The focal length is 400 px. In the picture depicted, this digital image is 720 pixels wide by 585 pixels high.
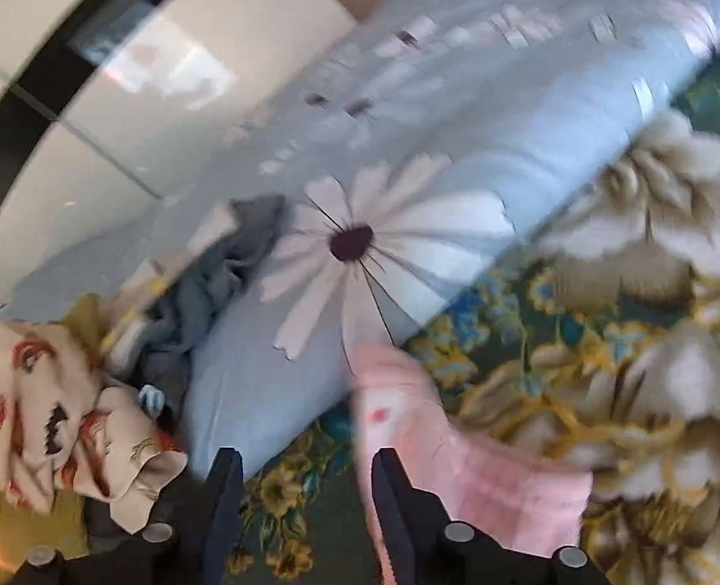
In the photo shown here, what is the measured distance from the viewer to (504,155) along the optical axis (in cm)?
24.7

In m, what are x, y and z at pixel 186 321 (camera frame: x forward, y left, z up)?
(0.350, 0.165, -0.025)

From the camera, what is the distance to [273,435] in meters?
0.268

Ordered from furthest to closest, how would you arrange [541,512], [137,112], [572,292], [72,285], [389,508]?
1. [137,112]
2. [72,285]
3. [572,292]
4. [541,512]
5. [389,508]

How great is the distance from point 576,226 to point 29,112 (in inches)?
62.91

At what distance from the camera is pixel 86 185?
1.165m

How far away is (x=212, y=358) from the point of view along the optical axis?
1.074 ft

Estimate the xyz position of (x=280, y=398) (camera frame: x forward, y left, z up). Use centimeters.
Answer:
(26.3, 5.5, -7.4)

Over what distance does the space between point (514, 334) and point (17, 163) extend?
162.7 cm

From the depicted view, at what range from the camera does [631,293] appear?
0.198 metres

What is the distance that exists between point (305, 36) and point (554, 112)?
1.275 meters

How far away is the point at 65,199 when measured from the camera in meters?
1.150

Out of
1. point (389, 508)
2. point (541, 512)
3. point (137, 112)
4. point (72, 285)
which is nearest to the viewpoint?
point (389, 508)

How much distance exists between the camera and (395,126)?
1.205 feet

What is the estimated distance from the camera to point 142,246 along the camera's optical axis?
867mm

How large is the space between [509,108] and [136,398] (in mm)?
388

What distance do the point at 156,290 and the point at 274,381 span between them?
0.176 metres

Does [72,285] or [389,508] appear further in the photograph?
[72,285]

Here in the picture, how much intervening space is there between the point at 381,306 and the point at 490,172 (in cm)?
11.8

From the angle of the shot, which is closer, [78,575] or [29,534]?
[78,575]

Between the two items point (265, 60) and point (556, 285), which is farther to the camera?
point (265, 60)

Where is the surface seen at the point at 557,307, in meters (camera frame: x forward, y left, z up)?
(0.224, -0.124, -0.005)

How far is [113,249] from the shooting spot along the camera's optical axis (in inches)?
38.60
